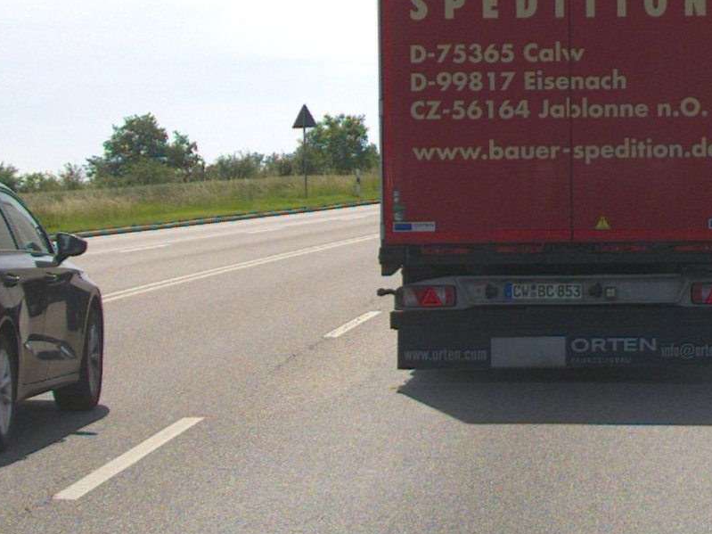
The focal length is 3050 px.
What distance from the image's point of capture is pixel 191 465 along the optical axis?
1520cm

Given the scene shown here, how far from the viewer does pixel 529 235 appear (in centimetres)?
1979

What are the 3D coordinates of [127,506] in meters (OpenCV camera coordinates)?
(-0.99, 1.03, 13.37)

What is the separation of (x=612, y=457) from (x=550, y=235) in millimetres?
4451

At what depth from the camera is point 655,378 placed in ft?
67.3

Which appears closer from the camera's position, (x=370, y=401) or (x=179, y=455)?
(x=179, y=455)

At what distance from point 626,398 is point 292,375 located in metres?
2.60

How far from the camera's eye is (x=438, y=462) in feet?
49.9

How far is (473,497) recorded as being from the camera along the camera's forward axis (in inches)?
536

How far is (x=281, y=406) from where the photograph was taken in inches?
746

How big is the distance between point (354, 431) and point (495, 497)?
3.23 meters

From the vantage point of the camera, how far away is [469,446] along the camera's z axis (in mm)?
15949

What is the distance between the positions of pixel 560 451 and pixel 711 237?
4.34 m

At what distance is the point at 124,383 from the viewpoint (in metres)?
20.3

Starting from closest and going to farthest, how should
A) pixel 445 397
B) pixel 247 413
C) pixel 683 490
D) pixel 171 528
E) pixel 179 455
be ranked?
pixel 171 528 → pixel 683 490 → pixel 179 455 → pixel 247 413 → pixel 445 397

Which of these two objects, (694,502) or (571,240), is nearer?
(694,502)

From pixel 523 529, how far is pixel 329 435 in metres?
4.47

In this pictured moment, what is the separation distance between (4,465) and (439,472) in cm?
222

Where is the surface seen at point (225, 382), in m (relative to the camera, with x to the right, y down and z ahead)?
(-0.86, 0.76, 20.31)

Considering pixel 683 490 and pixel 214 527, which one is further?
pixel 683 490

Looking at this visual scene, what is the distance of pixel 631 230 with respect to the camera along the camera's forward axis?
19748 mm

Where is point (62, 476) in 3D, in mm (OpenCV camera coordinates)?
(-1400, 992, 14726)

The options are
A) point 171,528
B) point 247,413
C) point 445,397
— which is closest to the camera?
point 171,528
